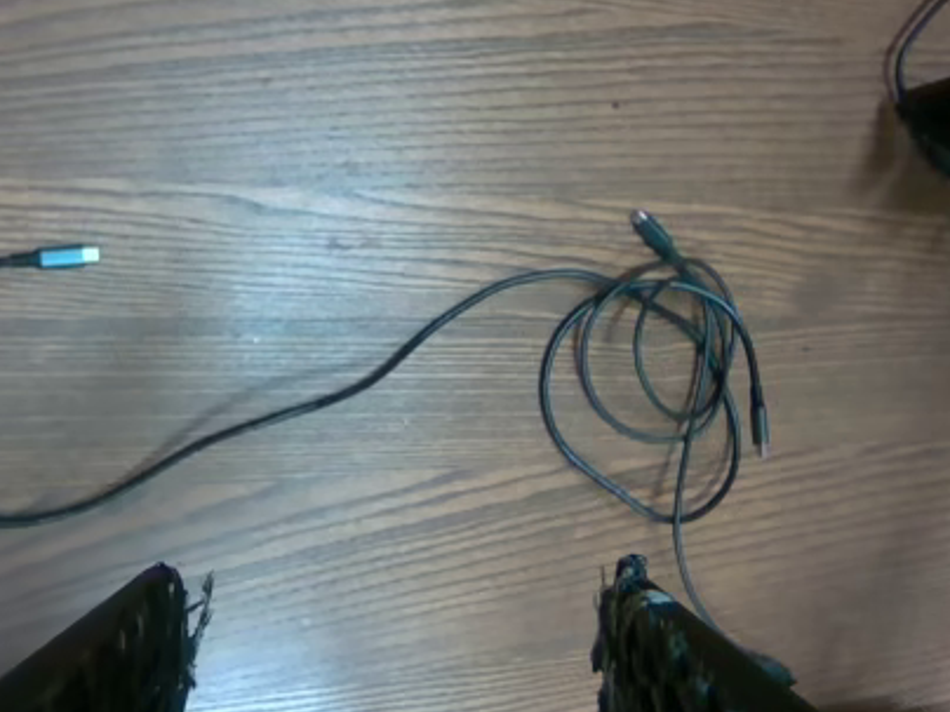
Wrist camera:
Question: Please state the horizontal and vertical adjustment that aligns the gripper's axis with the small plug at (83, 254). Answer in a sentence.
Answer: It's 16.8 centimetres left and 6.3 centimetres down in the gripper's frame.

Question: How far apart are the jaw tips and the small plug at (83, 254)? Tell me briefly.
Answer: 35.3 centimetres in a straight line.

